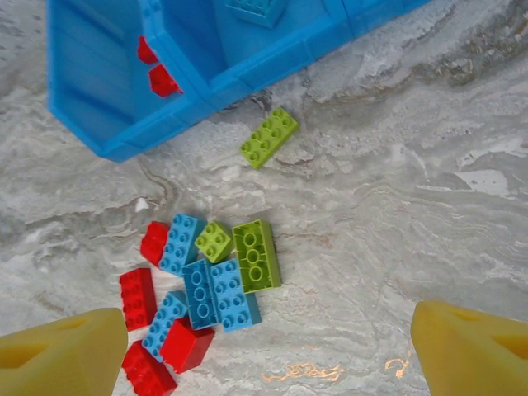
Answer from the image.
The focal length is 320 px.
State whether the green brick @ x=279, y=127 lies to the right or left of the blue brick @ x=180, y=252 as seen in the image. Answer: right
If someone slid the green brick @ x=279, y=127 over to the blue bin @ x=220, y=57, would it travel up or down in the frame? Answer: up
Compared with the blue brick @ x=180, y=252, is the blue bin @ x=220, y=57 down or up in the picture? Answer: up
